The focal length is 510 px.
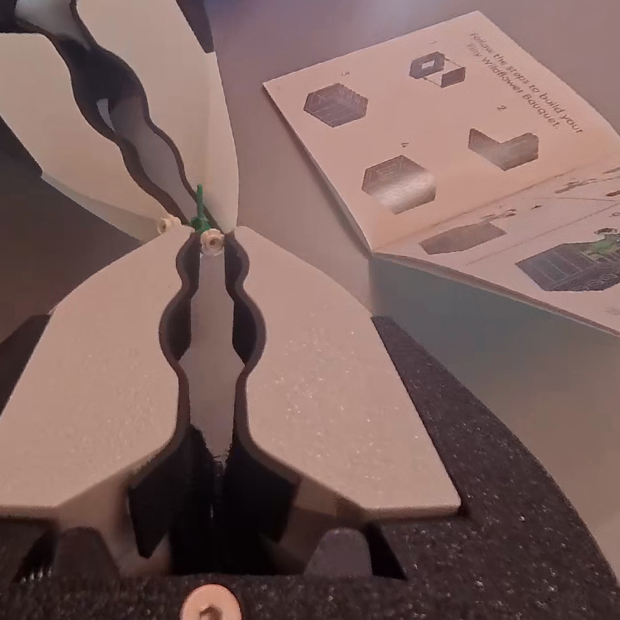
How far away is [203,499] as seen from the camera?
0.16m

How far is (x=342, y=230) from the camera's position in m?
0.21

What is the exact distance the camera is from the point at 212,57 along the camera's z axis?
0.458 feet

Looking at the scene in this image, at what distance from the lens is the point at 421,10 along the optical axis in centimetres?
26.3

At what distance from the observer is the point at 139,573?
5.96 inches

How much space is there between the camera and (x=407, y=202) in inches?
8.33

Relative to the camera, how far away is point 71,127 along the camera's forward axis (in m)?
0.14

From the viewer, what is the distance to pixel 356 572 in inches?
2.43
